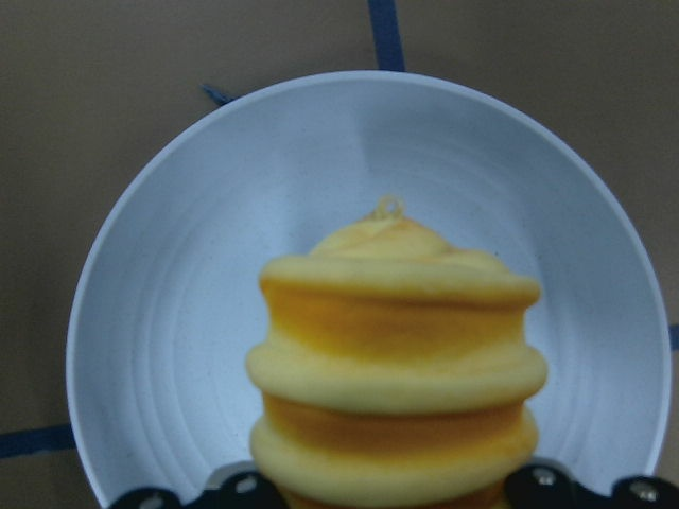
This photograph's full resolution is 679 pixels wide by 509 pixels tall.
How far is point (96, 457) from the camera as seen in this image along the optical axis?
0.169 m

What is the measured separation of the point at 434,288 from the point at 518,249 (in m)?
0.063

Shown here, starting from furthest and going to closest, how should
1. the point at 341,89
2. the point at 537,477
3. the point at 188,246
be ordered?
the point at 188,246, the point at 341,89, the point at 537,477

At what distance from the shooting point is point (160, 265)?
0.179 metres

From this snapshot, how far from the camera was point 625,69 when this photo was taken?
183mm

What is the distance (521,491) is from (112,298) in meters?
0.140

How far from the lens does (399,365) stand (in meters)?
0.132

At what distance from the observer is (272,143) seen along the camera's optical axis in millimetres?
174

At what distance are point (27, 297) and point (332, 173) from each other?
0.130 m

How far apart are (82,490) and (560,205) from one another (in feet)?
0.696

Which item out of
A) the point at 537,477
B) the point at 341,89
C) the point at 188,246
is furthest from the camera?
the point at 188,246

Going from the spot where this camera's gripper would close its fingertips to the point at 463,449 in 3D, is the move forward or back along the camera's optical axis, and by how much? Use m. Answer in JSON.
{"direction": "back", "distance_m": 0.035}

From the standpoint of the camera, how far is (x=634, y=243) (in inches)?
6.16

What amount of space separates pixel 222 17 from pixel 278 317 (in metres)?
0.117

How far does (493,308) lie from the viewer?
0.149 metres

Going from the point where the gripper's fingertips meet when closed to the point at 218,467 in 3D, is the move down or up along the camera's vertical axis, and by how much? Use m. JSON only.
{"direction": "down", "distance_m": 0.024}

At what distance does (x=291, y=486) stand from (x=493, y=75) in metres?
0.156

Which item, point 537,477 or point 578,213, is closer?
point 537,477

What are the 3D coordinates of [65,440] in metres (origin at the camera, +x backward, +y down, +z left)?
(-0.196, 0.074, 0.110)

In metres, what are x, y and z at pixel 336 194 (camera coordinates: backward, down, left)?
(-0.186, -0.023, 0.002)

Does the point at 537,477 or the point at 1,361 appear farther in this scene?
the point at 1,361

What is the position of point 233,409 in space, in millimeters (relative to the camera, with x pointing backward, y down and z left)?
(-191, 60, 42)

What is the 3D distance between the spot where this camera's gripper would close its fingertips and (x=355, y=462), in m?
0.041

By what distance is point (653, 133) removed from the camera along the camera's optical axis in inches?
7.22

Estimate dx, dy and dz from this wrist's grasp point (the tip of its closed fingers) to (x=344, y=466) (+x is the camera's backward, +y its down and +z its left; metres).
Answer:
(0.040, -0.006, 0.011)

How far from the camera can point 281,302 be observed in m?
0.151
